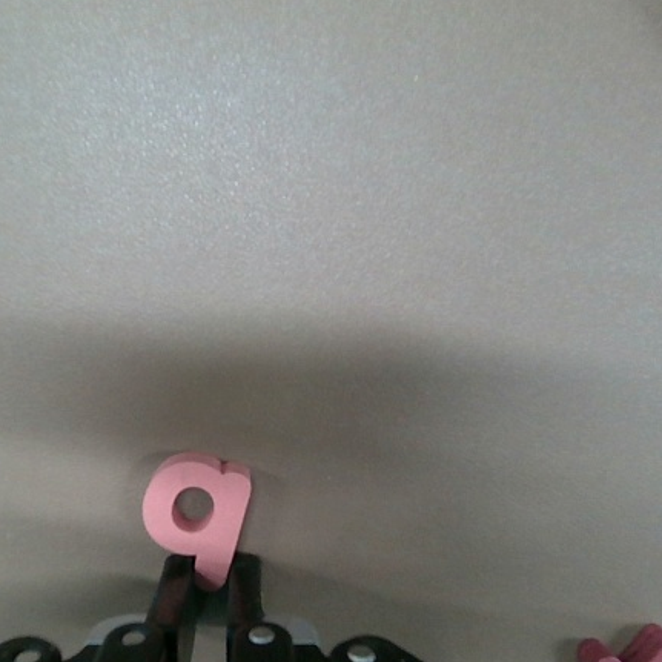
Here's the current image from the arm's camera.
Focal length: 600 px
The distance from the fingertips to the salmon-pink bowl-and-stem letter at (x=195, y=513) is 1.1 in.
